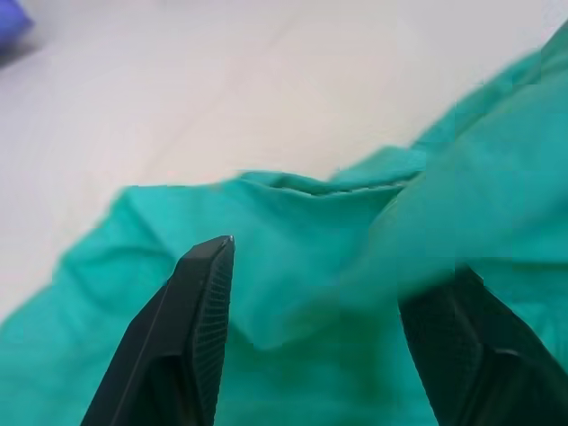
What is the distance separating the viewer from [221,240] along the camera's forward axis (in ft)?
0.307

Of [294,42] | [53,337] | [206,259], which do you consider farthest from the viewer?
[294,42]

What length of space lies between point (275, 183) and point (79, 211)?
102 millimetres

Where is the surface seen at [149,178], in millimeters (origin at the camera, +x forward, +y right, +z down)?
(194, -74, -19)

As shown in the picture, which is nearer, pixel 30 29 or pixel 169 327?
pixel 169 327

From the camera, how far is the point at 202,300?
0.069 meters

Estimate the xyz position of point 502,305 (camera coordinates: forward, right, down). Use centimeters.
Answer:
(6.7, 4.2, 1.8)

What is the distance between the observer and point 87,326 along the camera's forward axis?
155mm

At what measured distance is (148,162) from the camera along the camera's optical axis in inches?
8.16

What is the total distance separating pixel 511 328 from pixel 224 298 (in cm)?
5.9

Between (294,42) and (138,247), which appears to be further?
(294,42)

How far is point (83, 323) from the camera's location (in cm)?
15.6

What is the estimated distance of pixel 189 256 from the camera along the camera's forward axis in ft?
0.272

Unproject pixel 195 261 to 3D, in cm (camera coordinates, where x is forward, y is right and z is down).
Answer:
(8.0, -2.0, 1.1)

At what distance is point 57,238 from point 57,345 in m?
0.050

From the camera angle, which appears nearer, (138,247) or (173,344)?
(173,344)

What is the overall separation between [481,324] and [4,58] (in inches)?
16.47

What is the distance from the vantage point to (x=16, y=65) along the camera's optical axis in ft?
1.011

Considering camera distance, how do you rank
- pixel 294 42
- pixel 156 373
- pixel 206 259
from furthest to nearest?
pixel 294 42
pixel 206 259
pixel 156 373

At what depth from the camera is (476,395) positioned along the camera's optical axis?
0.062 meters

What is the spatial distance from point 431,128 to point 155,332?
198mm

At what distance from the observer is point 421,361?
0.078 m
